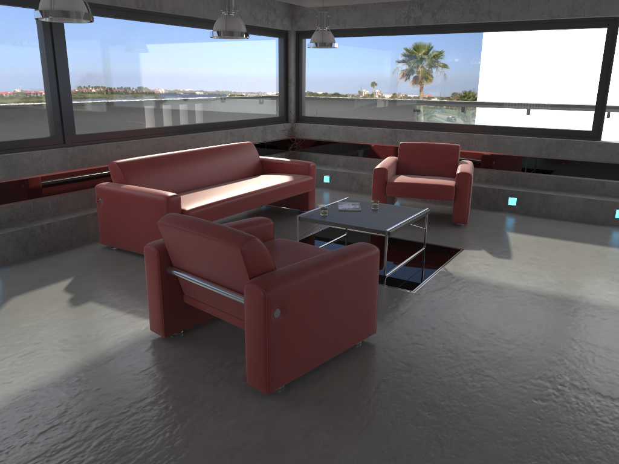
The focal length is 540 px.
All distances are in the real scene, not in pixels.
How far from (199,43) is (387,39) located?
112 inches

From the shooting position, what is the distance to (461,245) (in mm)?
5725

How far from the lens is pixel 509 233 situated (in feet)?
20.3

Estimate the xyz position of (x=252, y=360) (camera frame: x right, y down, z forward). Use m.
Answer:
(-0.31, 0.70, 2.91)

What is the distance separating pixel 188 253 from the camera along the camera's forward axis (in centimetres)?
323

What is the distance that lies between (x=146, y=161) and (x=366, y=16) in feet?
14.2

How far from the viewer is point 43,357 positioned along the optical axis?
3.36 m

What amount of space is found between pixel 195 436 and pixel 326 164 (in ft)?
22.2

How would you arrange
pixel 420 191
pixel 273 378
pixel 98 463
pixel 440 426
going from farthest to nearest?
pixel 420 191
pixel 273 378
pixel 440 426
pixel 98 463

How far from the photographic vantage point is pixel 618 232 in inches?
248

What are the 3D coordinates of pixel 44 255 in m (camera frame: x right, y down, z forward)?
(-2.61, 0.23, 5.28)

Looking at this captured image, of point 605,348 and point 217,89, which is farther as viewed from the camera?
point 217,89

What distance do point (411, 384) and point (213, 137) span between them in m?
5.37

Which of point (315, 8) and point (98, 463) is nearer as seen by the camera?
point (98, 463)

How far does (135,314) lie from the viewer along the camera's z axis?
157 inches

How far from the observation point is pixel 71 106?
5.76 metres

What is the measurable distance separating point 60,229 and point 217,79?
3.36 meters

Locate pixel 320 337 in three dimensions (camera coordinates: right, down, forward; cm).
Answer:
(6, 62, 313)

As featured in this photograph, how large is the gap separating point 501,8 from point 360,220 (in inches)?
159

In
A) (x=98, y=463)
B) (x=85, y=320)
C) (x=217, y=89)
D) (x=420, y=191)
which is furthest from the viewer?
(x=217, y=89)

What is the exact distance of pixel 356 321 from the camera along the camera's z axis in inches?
134

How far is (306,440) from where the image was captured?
261 cm

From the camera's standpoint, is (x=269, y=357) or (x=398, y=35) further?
(x=398, y=35)
